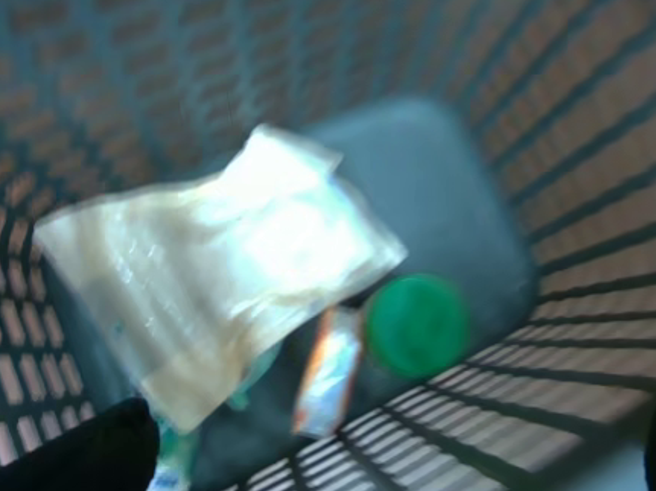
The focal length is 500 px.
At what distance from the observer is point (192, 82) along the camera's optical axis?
30.4 cm

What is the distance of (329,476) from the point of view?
27.9cm

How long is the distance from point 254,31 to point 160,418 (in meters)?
0.243

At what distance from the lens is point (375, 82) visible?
0.378 m

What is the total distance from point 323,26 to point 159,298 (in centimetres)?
20.0

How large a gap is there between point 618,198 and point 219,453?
333 millimetres

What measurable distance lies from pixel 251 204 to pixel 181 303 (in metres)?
0.086

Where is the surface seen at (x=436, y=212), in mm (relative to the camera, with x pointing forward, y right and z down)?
(424, 95, -29)

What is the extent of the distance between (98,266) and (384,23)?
0.785 ft

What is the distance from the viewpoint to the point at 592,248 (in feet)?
1.159

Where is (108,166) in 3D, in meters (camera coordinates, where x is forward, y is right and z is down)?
(0.349, -0.147, -0.053)

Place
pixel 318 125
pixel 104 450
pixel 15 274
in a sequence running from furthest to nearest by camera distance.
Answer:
pixel 318 125, pixel 15 274, pixel 104 450

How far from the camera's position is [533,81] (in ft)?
1.137

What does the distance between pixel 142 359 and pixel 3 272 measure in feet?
0.302

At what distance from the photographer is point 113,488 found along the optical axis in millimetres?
85

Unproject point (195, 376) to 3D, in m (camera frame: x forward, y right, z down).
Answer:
(0.331, -0.086, 0.086)

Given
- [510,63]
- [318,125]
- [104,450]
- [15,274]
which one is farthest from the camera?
[318,125]

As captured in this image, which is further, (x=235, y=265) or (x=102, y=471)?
(x=235, y=265)

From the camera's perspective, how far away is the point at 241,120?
14.11 inches

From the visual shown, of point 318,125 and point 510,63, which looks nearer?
point 510,63

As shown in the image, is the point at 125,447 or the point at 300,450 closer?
the point at 125,447

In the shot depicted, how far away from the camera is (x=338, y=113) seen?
400mm

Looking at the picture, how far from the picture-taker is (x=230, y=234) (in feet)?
1.152
